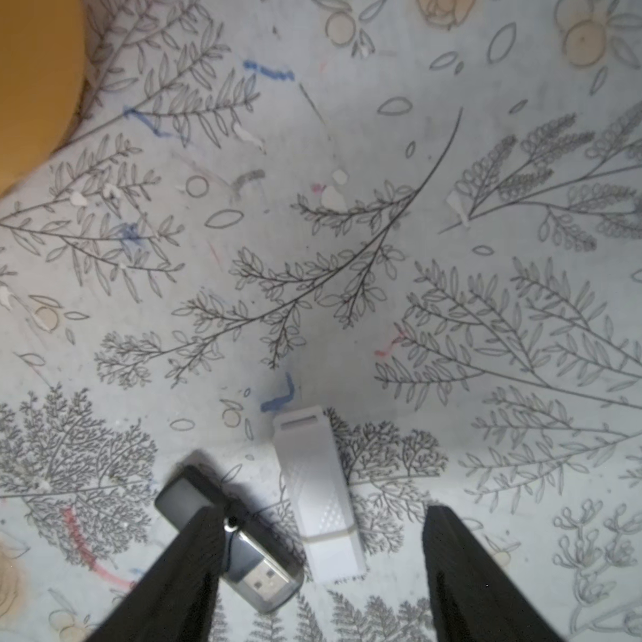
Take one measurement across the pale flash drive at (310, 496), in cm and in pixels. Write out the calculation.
True size ≈ 1.8 cm
Edges: (290, 502), (347, 487)
Size in the image = sqrt((347 - 290)^2 + (502 - 487)^2) = 59 px
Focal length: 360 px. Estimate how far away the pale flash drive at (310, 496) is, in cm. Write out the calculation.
Distance = focal length * true size / size in the image = 360 * 1.8 / 59 = 11.0 cm
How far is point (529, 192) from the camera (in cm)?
10.1
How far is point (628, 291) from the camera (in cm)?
10.5
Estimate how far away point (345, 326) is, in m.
0.11
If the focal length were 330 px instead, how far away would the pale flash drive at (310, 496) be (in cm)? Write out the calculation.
Distance = focal length * true size / size in the image = 330 * 1.8 / 59 = 10.1 cm
